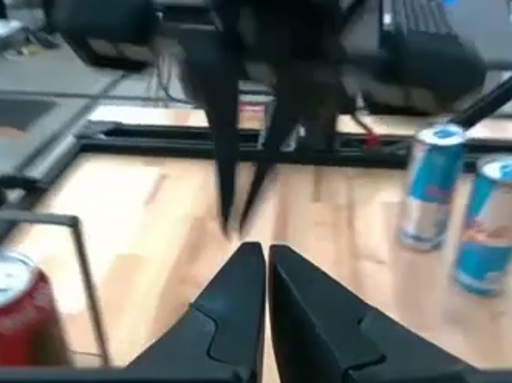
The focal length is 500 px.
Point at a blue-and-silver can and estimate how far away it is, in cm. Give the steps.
Position in the image: (440, 139)
Edges: (407, 181), (452, 190)
Span in the image = √((452 - 407)² + (190 - 181)²) = 46 px
Real span ≈ 4.6 cm
Distance from the camera = focal length × real span / span in the image = 500 × 4.6 / 46 = 50.0 cm
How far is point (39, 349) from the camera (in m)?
0.303
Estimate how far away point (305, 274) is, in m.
0.088
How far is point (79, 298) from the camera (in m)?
0.517
